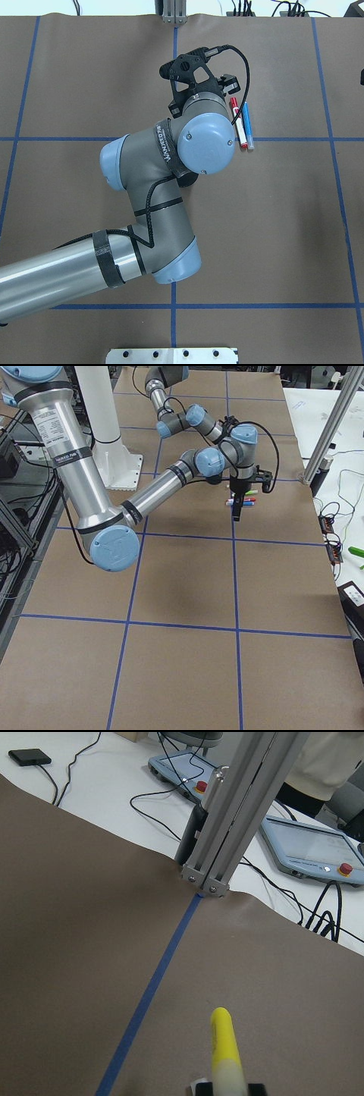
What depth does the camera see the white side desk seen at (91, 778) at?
Around 0.831 metres
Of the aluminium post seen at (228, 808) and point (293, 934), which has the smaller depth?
The aluminium post seen at (228, 808)
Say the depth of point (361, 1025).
Around 0.421 metres
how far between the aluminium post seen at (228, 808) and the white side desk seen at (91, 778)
Around 0.525 metres
